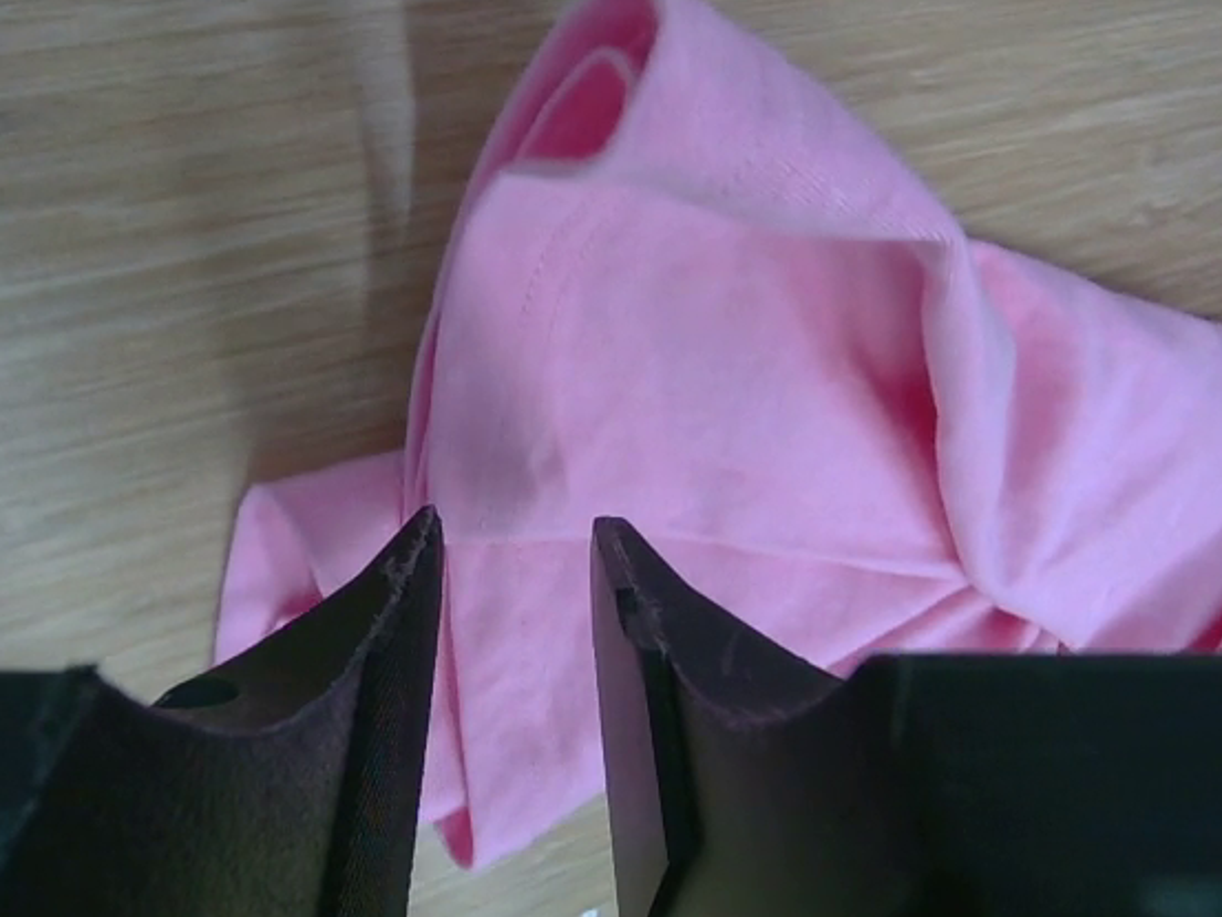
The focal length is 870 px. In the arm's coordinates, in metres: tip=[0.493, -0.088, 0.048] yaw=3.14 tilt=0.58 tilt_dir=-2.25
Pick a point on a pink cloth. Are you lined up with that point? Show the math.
Pink cloth: at (712, 328)
Spot straight below the gripper: (494, 492)
Offset right in the image ≈ 0.047 m
Offset up in the image ≈ 0.025 m
Image right, in the arm's axes = (cos(yaw), sin(yaw)) = (cos(3.14), sin(3.14)) = (-1.000, 0.002)
Image up, in the arm's axes = (-sin(yaw), cos(yaw)) = (-0.002, -1.000)
Move = offset right × image right + offset up × image up = 0.047 × (-1.000, 0.002) + 0.025 × (-0.002, -1.000) = (-0.047, -0.025) m
New position = tip + move = (0.493, -0.088) + (-0.047, -0.025) = (0.446, -0.113) m
Distance to move = √((-0.047)² + (-0.025)²) = 0.053 m
Lined up (within 0.02 m)? 0.053 ≥ 0.02, so no
